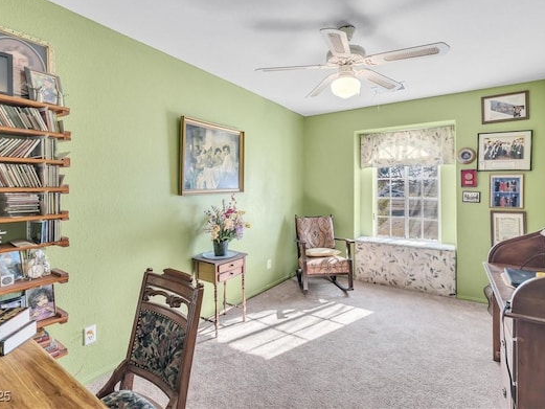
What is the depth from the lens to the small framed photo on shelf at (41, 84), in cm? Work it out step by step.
Opposite edges: (25, 67), (63, 105)
Physical span across the line of sight ≈ 30.6 cm
Span in pixels = √((63 - 25)² + (105 - 67)²) = 54 px
Focal length ≈ 300 px
Distance = focal length × physical span / span in pixels = 300 × 30.6 / 54 = 170.0 cm
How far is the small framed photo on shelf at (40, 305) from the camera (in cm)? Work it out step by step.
Opposite edges: (40, 286), (40, 321)
Physical span across the line of sight ≈ 20.0 cm
Span in pixels = 321 - 286 = 35 px
Distance = focal length × physical span / span in pixels = 300 × 20.0 / 35 = 171.4 cm
